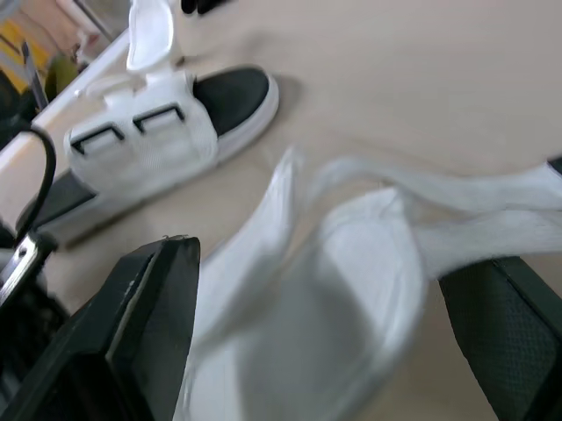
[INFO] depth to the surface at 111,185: 25.7 centimeters
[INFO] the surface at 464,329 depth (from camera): 8.0 centimeters
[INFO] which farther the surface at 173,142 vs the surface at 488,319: The surface at 173,142
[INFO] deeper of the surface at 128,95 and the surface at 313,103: The surface at 128,95
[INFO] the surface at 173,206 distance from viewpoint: 25.1 centimeters
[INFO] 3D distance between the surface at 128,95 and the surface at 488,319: 29.6 centimeters
